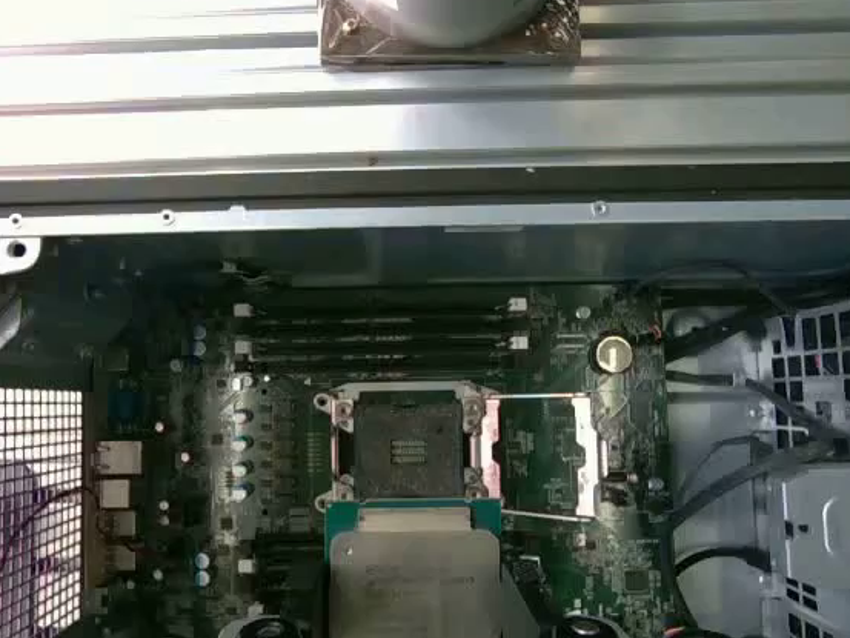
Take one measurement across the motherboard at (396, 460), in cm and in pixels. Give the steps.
Physical size ≈ 30.2 cm
Edges: (98, 464), (668, 458)
Apparent size = sqrt((668 - 98)^2 + (464 - 458)^2) = 570 px
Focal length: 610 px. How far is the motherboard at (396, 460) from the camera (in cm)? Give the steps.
Distance = focal length * physical size / apparent size = 610 * 30.2 / 570 = 32.3 cm
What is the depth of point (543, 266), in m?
0.305
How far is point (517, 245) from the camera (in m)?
0.260
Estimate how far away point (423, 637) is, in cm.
15.3
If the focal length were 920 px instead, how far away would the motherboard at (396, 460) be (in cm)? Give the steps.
Distance = focal length * physical size / apparent size = 920 * 30.2 / 570 = 48.7 cm
